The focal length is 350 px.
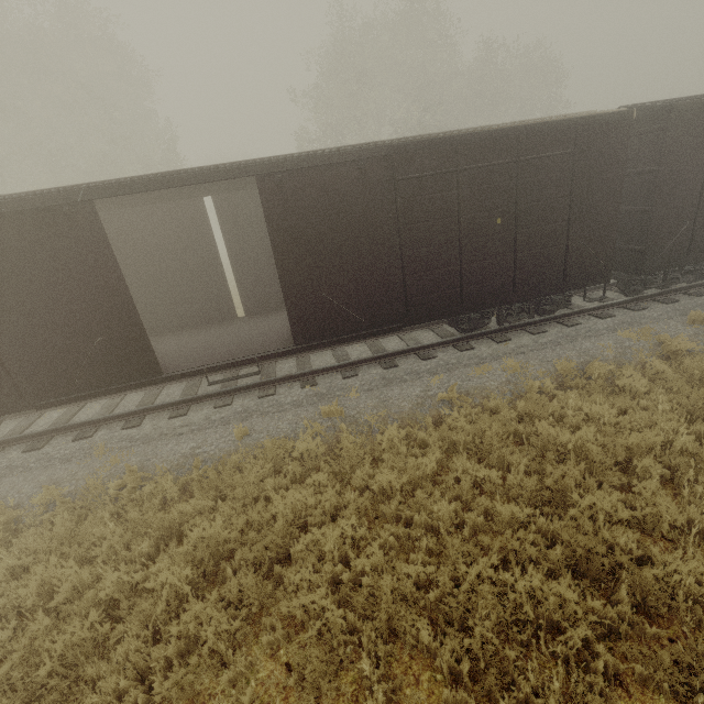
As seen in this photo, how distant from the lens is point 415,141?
21.9 ft

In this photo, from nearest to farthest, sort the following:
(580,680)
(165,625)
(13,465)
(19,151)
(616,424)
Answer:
(580,680)
(165,625)
(616,424)
(13,465)
(19,151)

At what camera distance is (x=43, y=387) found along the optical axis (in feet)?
22.6

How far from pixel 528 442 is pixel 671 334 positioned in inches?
207

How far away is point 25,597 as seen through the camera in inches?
183

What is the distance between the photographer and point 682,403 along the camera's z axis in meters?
6.42

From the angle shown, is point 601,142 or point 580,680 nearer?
point 580,680

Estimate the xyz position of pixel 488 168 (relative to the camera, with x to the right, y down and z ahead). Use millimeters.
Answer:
(2793, -3736, 7180)

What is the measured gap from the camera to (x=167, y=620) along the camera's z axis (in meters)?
4.47

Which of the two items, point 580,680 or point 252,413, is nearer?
point 580,680

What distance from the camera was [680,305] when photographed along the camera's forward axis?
969 cm

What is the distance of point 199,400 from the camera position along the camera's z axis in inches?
338

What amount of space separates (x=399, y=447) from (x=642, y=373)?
593 cm

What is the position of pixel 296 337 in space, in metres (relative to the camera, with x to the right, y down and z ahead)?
(-1.20, -0.32, 7.59)

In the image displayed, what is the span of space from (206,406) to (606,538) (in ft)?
25.8

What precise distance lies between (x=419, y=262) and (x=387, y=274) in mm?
753

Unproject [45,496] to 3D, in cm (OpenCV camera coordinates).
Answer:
(-555, 262, 638)

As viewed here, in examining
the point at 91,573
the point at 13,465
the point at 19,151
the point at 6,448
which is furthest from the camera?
the point at 19,151

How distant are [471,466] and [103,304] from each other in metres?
7.25

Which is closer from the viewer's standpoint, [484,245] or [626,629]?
[626,629]

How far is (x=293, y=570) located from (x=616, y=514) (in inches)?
167

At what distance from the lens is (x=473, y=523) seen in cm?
506

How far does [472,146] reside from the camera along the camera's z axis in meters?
6.96
